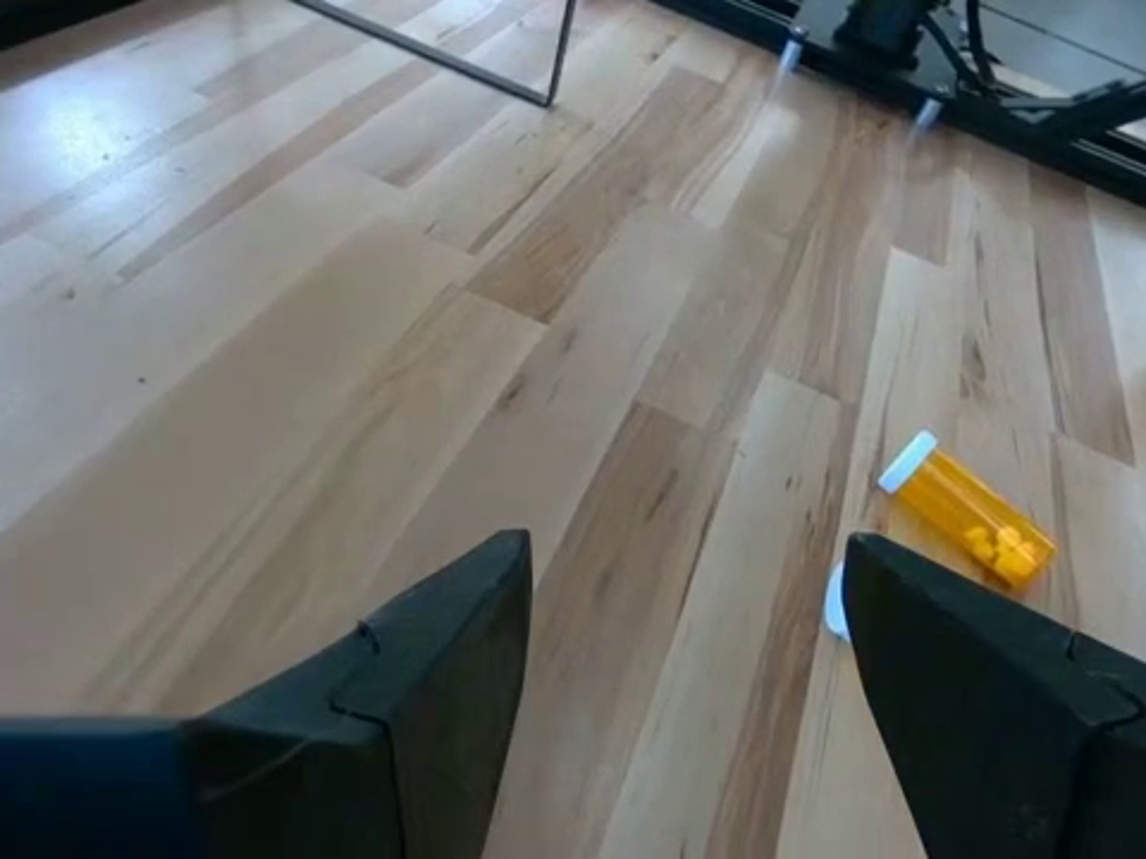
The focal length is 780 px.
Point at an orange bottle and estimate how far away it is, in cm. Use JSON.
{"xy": [968, 507], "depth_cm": 28.2}
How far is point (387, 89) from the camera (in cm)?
39.8
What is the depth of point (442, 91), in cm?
41.0
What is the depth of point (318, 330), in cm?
28.0
